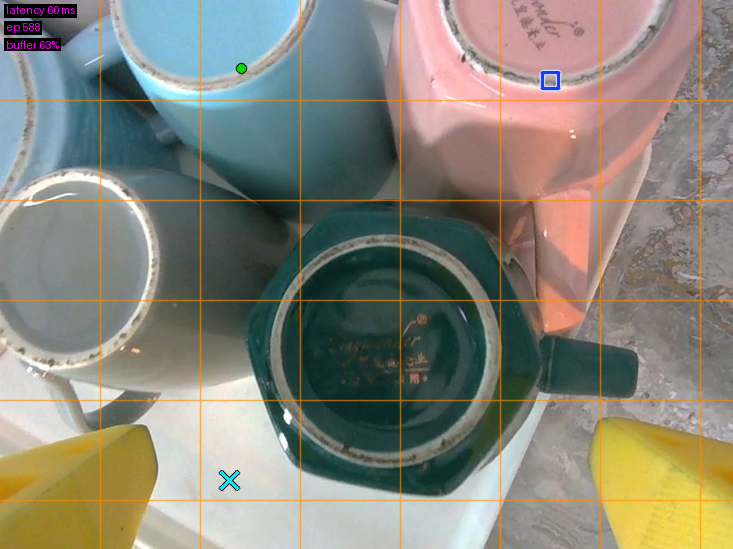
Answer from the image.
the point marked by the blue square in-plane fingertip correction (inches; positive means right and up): 1.4, 2.7
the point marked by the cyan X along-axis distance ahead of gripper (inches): 3.0
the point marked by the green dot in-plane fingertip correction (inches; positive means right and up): -1.3, 2.8
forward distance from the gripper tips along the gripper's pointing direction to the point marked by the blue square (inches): 1.2
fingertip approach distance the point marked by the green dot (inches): 2.1
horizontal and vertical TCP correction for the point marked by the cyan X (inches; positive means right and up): -2.5, -4.0
